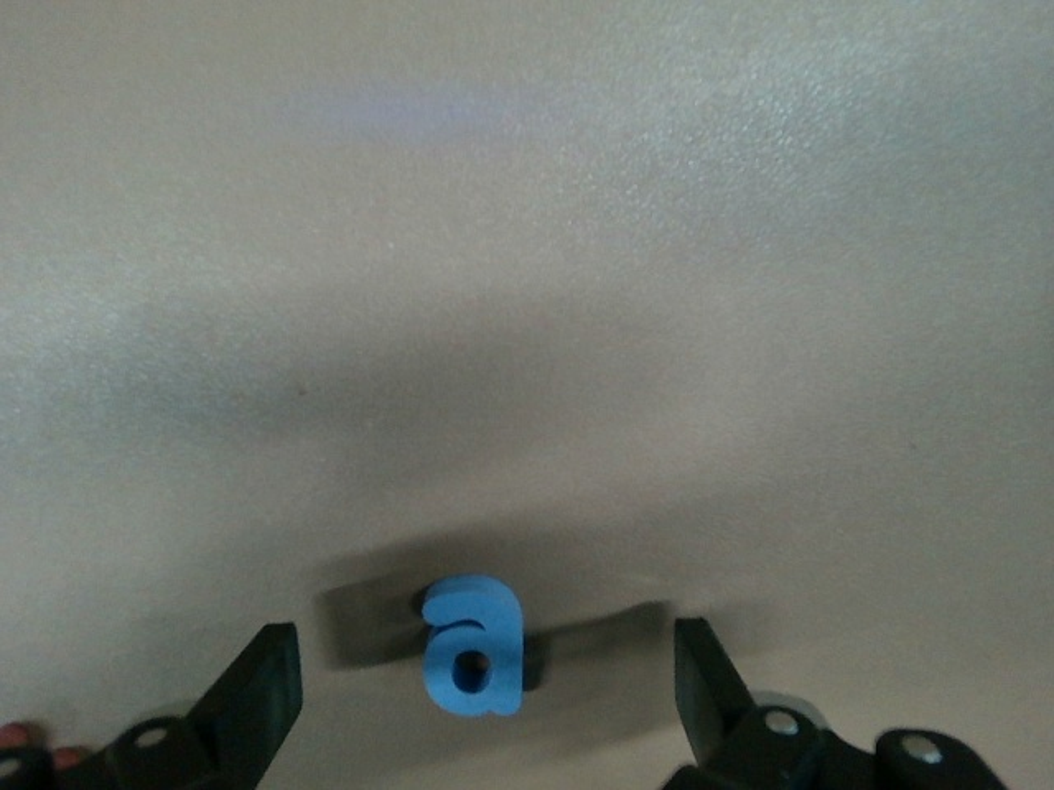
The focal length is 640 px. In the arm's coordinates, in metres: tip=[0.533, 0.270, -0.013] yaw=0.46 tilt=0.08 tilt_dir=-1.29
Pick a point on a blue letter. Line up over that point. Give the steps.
Blue letter: at (473, 657)
Spot straight below the gripper: (488, 629)
Offset right in the image ≈ -0.003 m
Offset up in the image ≈ -0.003 m
Image right, in the arm's axes = (cos(yaw), sin(yaw)) = (cos(0.46), sin(0.46)) = (0.896, 0.444)
Image up, in the arm's axes = (-sin(yaw), cos(yaw)) = (-0.444, 0.896)
Move = offset right * image right + offset up * image up = -0.003 * (0.896, 0.444) + (-0.003) * (-0.444, 0.896) = (-0.001, -0.004) m
Target = tip + move = (0.533, 0.270) + (-0.001, -0.004) = (0.532, 0.266) m
Distance to move = sqrt((-0.001)^2 + (-0.004)^2) = 0.004 m
Lined up to begin with (within 0.02 m)? 0.004 < 0.02, so yes
